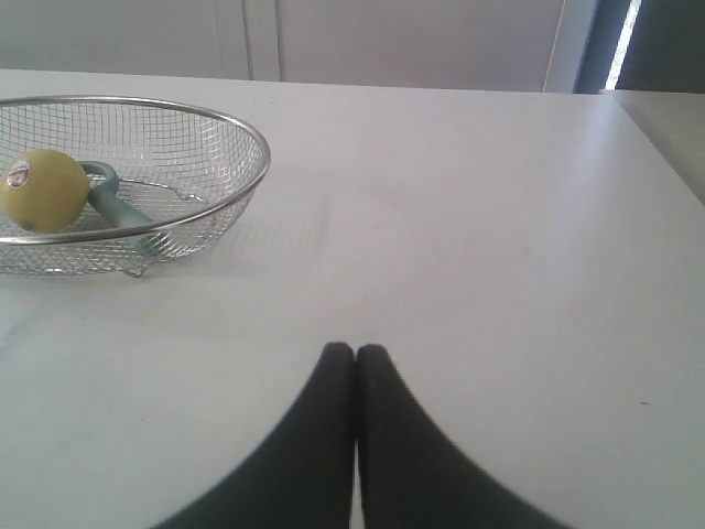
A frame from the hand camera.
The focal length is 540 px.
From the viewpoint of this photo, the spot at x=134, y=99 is 48.1 centimetres away.
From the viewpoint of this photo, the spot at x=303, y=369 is 32.0 centimetres away.
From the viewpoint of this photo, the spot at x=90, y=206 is 45.2 centimetres away.
